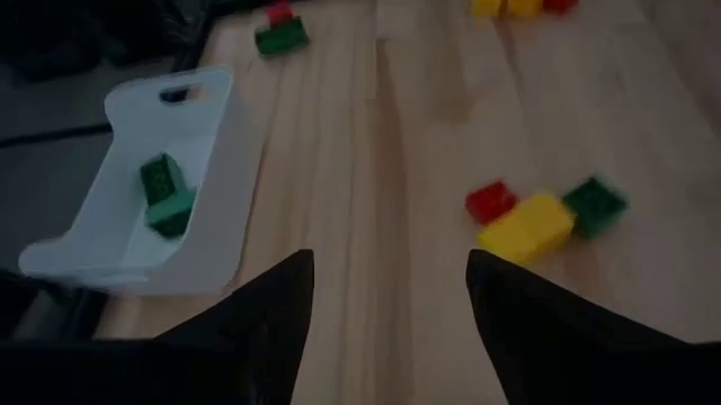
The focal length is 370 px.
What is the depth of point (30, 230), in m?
1.66
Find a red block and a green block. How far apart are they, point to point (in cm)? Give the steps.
Red block: pixel (491, 200), depth ≈ 27.7 cm
Green block: pixel (594, 201), depth ≈ 25.7 cm
Gap across the image ≈ 6.7 cm
Depth gap = 27.7 - 25.7 = 2.0 cm
Total distance = √(gap across the image² + depth gap²) = √(6.7² + 2.0²) = 7.0 cm
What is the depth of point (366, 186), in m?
0.33
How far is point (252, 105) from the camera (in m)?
0.43
